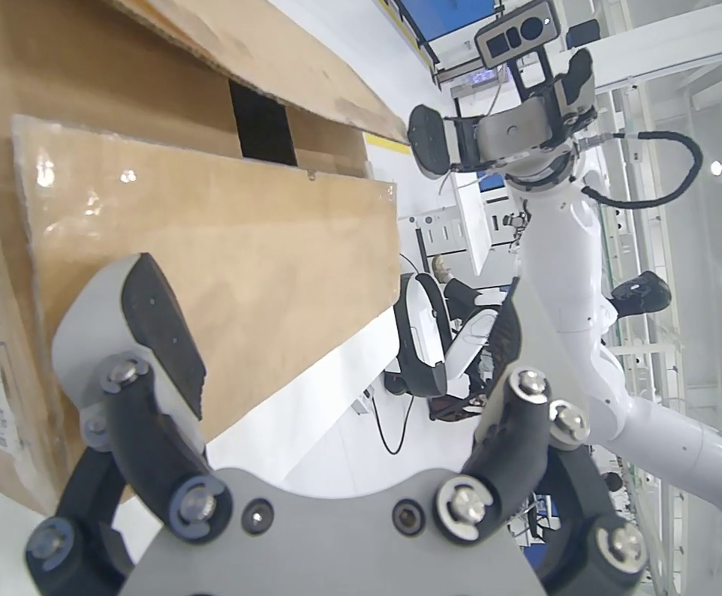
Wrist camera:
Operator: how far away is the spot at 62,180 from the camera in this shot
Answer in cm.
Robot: Around 9.5 cm.
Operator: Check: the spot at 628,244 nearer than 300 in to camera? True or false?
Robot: True.
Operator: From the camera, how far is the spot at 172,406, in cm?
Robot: Around 8.1 cm.
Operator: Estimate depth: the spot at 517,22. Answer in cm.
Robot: Around 28.5 cm.
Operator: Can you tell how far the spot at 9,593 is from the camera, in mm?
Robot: Around 199 mm.
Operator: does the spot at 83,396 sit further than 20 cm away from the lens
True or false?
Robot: False.
